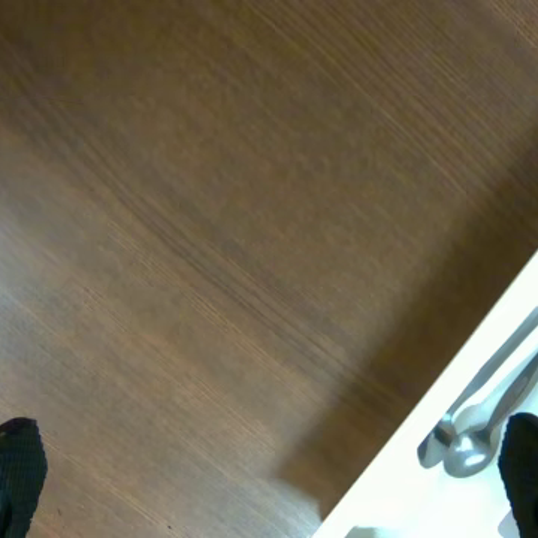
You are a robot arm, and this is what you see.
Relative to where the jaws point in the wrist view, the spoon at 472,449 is 20 cm down.
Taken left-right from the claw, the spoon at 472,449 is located 14 cm right.
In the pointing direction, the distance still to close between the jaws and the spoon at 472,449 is 19 cm.
